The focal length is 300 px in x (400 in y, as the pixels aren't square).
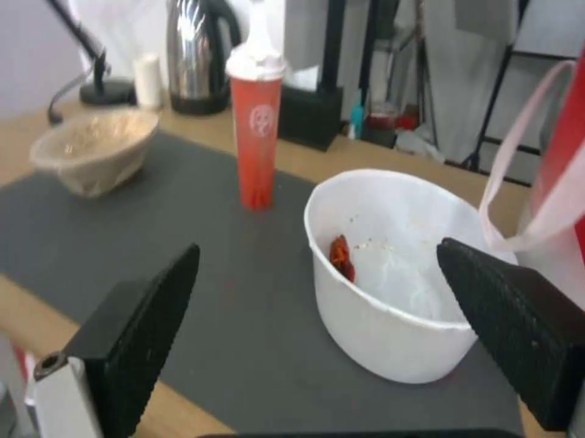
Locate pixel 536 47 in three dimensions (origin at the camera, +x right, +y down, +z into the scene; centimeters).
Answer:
(166.3, -89.1, 200.3)

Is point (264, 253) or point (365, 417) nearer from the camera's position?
point (365, 417)

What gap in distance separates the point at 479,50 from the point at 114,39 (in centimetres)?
255.3

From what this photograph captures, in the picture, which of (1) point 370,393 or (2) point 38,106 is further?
(2) point 38,106

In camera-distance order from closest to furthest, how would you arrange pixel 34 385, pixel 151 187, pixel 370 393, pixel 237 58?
pixel 34 385
pixel 370 393
pixel 237 58
pixel 151 187

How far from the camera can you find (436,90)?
2.594m

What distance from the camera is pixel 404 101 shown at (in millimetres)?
2642

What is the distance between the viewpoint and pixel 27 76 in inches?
38.43

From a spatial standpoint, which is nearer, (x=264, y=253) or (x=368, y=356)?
(x=368, y=356)

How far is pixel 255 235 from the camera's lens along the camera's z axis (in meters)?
0.470

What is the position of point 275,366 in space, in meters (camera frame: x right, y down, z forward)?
(-0.019, 0.118, 0.318)

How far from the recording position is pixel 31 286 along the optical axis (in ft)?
1.182

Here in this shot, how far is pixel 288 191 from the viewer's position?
0.572 meters

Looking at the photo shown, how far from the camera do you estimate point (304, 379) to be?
311 millimetres

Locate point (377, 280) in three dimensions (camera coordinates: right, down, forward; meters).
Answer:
(0.119, 0.065, 0.421)

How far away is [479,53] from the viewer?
235.0 centimetres

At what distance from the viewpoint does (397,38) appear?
1782 mm

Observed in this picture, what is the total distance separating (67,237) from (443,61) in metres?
2.811

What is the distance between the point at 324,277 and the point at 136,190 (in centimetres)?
38.9

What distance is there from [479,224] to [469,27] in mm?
1560

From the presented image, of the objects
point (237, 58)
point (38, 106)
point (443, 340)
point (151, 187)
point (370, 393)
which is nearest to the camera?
point (443, 340)

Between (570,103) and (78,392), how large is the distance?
38.0 centimetres

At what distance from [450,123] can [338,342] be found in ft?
9.105
